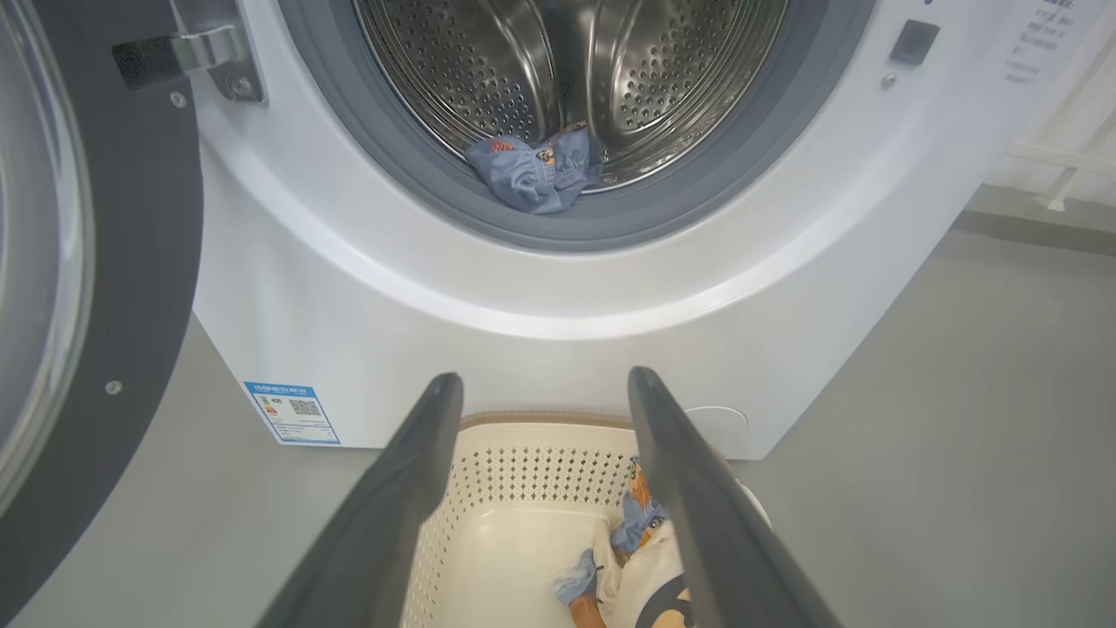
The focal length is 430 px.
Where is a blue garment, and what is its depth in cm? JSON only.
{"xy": [536, 180], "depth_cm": 32.6}
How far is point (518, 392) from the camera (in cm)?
43.2
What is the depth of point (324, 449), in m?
0.52
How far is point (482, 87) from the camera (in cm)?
55.6
